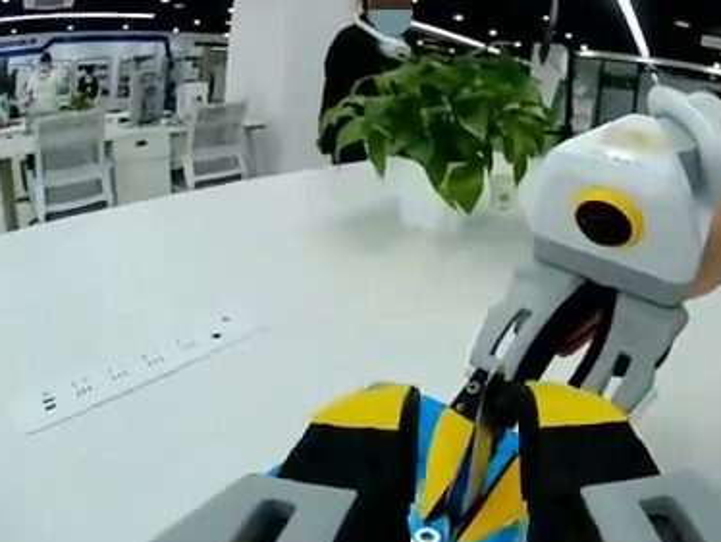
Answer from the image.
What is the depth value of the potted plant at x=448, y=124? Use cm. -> Close to 57.7 cm.
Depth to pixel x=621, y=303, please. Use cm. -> Roughly 14.6 cm.
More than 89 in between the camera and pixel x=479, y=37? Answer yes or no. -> yes
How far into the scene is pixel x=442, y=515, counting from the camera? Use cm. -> Roughly 13.9 cm.
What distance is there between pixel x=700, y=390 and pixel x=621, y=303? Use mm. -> About 259 mm.
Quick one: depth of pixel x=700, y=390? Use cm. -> About 27.3 cm.
